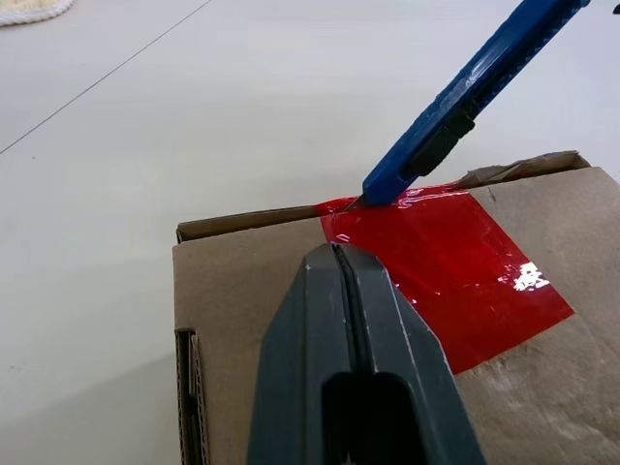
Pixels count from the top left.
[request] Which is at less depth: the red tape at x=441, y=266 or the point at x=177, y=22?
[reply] The red tape at x=441, y=266
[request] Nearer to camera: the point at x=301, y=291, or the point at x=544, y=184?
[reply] The point at x=301, y=291
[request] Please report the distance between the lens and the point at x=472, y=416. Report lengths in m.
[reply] Roughly 0.086 metres
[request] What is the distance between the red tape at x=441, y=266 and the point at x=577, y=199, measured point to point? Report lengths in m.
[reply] Roughly 0.061 metres
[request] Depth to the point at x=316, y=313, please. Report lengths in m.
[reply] Roughly 0.064 metres
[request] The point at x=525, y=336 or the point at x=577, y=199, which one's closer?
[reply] The point at x=525, y=336
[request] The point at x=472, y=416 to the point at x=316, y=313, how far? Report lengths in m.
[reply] Roughly 0.050 metres
